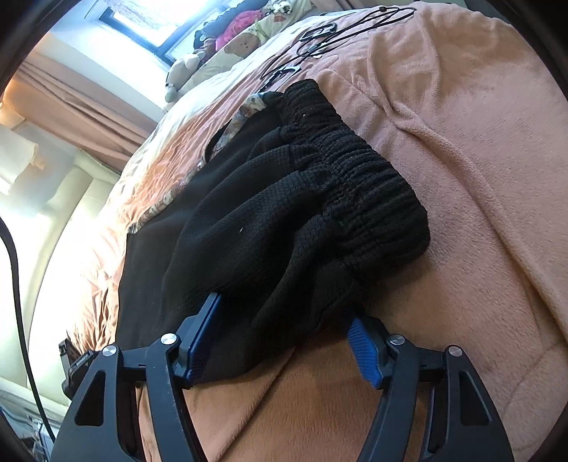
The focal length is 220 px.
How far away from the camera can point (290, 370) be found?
0.379 feet

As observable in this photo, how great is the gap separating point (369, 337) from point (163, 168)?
69.1 centimetres

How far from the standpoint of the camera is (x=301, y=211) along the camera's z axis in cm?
9.9

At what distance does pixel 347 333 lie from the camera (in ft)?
0.307

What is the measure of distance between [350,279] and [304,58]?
15.04 inches

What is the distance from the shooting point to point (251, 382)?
0.407ft

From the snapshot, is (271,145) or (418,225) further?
(271,145)

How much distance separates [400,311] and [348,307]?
0.028m

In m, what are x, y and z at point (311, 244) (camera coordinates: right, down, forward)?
(0.012, 0.001, 0.092)

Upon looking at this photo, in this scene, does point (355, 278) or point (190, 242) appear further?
point (190, 242)

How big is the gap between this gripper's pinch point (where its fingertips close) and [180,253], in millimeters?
74

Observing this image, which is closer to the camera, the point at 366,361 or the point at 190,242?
the point at 366,361

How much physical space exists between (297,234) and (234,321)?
60mm

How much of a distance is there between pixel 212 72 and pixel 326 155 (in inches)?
43.80

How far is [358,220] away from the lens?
87mm

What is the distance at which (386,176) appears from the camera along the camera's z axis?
8.8 centimetres

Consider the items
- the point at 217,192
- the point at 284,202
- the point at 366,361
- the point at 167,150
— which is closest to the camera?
the point at 366,361

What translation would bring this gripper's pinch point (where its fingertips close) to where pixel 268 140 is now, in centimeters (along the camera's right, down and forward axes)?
(-1.0, -10.2, 0.5)

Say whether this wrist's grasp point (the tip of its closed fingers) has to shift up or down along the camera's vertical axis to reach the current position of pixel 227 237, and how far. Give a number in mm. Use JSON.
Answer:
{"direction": "up", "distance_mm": 39}

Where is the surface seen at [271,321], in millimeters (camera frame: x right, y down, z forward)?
(-6, 37, 100)

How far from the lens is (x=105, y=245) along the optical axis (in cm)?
66.7

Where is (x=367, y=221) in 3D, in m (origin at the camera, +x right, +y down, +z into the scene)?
(0.034, -0.008, 0.086)

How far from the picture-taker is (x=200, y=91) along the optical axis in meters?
0.687

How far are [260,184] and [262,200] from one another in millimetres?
21

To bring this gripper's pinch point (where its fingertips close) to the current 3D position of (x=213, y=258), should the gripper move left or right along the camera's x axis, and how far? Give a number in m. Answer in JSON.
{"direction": "left", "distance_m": 0.039}

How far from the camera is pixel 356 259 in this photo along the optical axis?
0.086m

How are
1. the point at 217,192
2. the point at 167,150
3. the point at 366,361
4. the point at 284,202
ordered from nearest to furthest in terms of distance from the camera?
the point at 366,361
the point at 284,202
the point at 217,192
the point at 167,150
